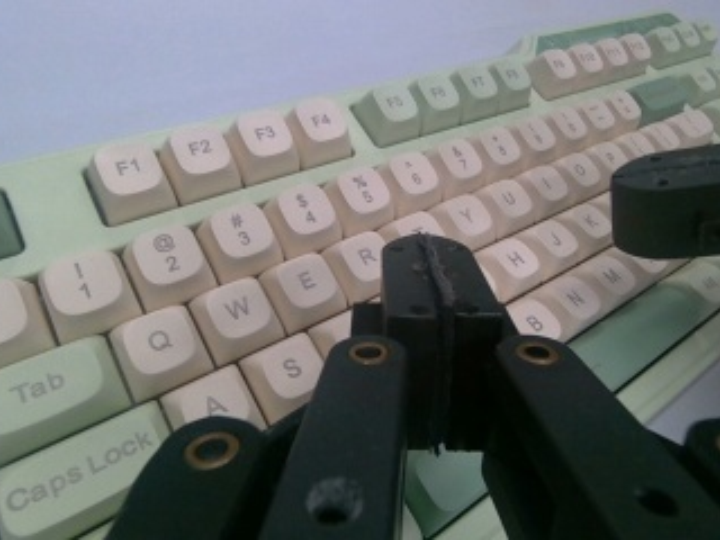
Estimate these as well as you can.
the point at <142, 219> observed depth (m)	0.13
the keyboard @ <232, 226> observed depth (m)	0.13
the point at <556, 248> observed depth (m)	0.15
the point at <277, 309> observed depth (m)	0.12
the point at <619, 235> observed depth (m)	0.13
